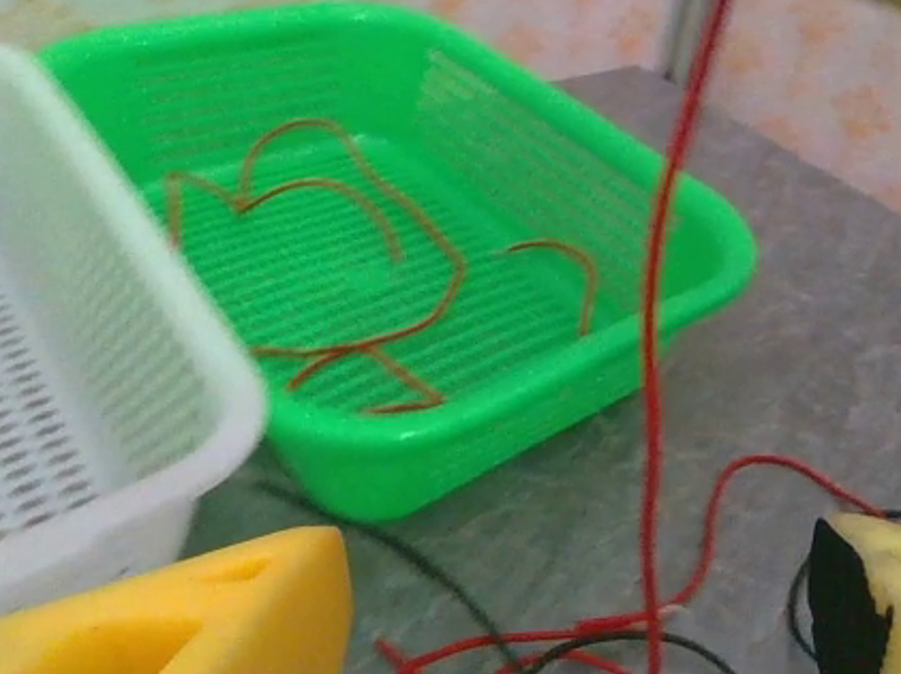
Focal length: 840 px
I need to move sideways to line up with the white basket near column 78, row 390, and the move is 230 millimetres left.
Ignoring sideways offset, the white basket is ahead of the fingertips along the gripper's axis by 244 millimetres.
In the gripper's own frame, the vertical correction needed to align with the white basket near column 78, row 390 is 151 millimetres down.
